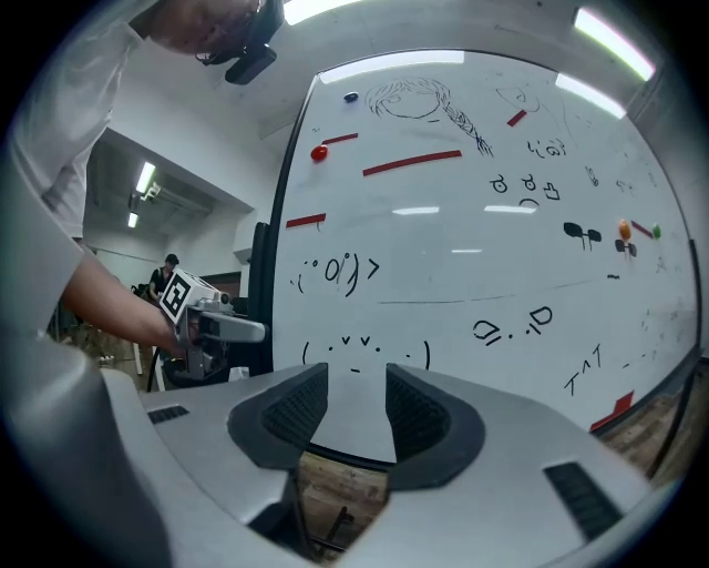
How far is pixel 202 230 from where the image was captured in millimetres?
3046

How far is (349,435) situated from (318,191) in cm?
31.3

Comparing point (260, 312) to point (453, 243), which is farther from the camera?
point (260, 312)

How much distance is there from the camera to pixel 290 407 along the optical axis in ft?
0.225

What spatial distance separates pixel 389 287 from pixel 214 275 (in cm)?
356.8

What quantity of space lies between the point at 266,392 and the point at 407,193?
0.706 ft

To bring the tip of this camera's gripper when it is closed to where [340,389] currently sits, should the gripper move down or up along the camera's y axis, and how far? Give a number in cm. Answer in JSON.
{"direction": "down", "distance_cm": 6.6}

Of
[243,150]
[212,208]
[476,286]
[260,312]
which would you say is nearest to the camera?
[476,286]

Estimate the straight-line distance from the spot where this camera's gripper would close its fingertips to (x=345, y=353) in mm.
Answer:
67

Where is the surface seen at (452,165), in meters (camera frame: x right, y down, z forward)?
(0.119, -0.141, 0.164)

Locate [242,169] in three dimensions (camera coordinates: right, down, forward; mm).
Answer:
(-1465, -1453, 1692)

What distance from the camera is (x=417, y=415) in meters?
0.069

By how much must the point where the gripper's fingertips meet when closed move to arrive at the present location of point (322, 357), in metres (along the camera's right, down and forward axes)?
(-0.029, 0.033, 0.070)

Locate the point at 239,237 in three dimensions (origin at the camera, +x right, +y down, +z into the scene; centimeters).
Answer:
(-173.6, -65.1, 219.8)

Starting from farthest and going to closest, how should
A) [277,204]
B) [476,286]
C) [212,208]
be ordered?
1. [212,208]
2. [277,204]
3. [476,286]

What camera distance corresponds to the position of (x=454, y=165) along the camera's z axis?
163 millimetres

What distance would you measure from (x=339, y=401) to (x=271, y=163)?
119.57 inches

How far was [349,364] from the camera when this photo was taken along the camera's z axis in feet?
0.544

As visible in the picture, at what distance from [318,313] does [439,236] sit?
0.155m

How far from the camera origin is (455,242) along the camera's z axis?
0.152 m

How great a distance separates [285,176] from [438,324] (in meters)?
0.312

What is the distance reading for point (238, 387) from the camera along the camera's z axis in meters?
0.061

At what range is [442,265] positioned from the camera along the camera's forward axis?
153mm

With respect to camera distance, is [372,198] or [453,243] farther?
[372,198]

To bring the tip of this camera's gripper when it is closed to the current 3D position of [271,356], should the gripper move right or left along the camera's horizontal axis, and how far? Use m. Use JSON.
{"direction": "left", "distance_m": 0.104}

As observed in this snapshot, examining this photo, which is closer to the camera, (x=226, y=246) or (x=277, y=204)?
(x=277, y=204)

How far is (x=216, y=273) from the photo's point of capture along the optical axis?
254.1 cm
